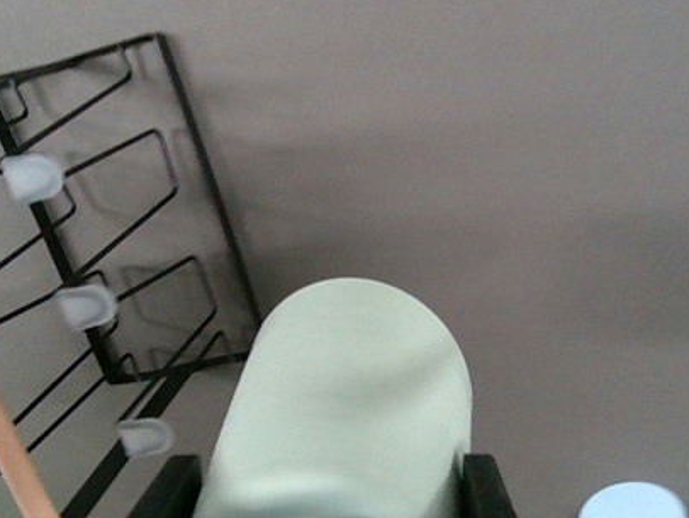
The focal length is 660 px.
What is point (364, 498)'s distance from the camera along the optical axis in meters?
0.121

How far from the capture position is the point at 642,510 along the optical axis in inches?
17.78

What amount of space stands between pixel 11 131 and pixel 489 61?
31.4 centimetres

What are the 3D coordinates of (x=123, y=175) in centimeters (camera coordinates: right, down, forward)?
(-14.7, -5.5, 44.1)

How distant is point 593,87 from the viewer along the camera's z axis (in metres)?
0.374

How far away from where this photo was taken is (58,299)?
30.3cm

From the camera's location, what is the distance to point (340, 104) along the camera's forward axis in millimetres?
401

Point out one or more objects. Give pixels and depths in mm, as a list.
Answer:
- mint tumbler [331, 472]: 124 mm
- rack [68, 294]: 303 mm

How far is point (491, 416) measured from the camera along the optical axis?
468mm

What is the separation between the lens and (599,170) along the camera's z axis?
391 millimetres

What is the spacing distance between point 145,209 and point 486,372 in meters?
0.260

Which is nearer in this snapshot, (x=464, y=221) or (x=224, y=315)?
(x=464, y=221)

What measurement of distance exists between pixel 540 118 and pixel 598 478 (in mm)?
269

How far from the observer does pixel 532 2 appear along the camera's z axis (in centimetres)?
36.3

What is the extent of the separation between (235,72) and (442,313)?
0.205m

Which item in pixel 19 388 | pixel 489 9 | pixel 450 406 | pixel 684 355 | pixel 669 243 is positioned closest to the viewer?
pixel 450 406

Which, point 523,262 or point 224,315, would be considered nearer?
point 523,262

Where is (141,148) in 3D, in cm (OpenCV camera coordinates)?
(-13.2, -7.2, 43.2)
